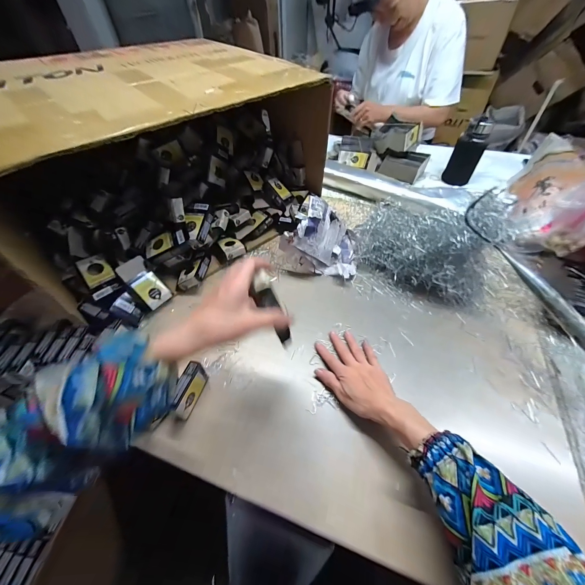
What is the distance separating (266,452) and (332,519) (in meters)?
0.119

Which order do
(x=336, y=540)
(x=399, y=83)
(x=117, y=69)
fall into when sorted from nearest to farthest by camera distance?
(x=336, y=540)
(x=117, y=69)
(x=399, y=83)

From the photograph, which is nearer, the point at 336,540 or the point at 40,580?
the point at 336,540

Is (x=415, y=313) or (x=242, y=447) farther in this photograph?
(x=415, y=313)

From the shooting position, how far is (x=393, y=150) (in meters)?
0.799

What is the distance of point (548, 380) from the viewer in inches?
16.99

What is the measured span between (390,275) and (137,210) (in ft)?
1.805

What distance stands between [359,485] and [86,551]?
0.479 m

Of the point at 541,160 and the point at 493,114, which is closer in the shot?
the point at 541,160

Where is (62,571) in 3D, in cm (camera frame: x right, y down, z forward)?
(-36.2, 44.0, 41.3)

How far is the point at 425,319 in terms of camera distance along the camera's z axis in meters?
0.522

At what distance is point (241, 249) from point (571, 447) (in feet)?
2.114

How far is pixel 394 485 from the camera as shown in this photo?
350 mm

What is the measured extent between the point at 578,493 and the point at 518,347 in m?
0.209

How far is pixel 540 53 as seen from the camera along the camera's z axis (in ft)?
5.381

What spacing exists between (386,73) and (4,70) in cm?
114.6

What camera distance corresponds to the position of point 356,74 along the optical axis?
114.6 centimetres

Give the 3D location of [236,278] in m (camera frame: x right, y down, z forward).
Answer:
(-0.061, -0.015, 0.289)

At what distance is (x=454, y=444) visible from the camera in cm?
29.5

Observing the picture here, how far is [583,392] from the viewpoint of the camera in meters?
0.418

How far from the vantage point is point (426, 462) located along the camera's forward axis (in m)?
0.294

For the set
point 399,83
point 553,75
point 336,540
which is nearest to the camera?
point 336,540

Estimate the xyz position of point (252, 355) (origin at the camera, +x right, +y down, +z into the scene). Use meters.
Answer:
(-0.071, 0.113, 0.467)
